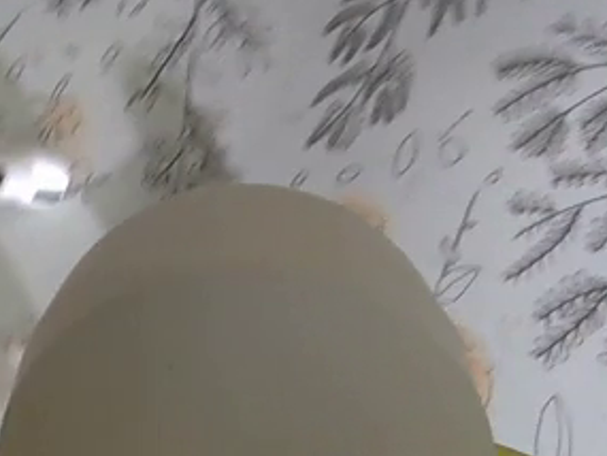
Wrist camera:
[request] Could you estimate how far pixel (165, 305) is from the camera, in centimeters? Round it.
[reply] 7
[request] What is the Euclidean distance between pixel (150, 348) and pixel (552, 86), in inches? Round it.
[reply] 7
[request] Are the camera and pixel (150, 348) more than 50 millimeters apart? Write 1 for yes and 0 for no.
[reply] 1
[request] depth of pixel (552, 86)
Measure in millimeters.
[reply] 210
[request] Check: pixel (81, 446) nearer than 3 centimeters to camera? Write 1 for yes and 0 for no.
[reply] 0
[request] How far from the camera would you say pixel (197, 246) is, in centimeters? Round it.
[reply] 8
